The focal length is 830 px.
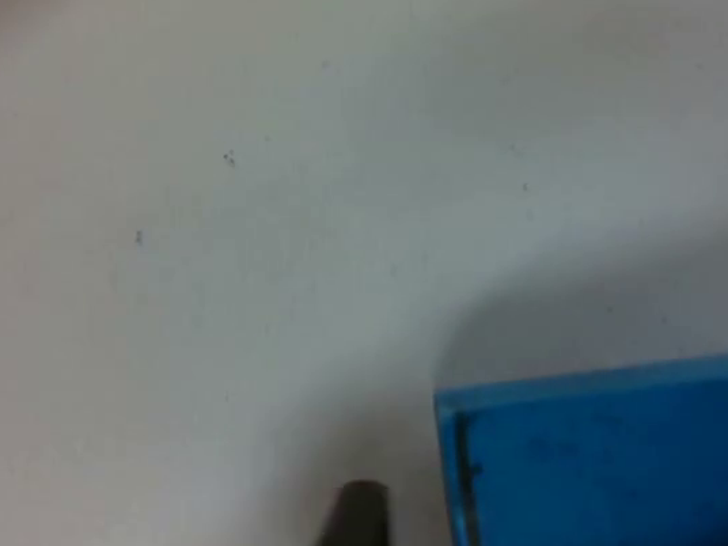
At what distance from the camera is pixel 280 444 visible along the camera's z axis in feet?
0.426

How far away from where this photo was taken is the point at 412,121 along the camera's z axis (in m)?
0.134

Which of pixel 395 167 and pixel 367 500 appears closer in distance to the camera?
pixel 367 500

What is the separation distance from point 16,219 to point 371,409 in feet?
0.210

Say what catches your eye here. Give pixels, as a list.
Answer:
- blue block [632, 489]

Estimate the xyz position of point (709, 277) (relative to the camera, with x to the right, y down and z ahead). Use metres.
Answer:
(0.054, 0.001, 0.130)

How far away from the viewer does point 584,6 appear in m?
0.135

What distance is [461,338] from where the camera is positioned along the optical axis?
130 mm

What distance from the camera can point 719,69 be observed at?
13.3 centimetres

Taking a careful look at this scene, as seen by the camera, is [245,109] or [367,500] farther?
[245,109]

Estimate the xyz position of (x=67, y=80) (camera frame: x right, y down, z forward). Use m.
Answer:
(-0.047, -0.031, 0.137)

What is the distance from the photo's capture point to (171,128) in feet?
0.445

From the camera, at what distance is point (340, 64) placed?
0.445 feet

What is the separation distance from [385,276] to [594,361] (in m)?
0.036

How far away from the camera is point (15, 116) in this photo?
13.7 centimetres

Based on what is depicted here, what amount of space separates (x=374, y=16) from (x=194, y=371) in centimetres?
6.4

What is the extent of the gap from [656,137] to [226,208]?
0.228 ft
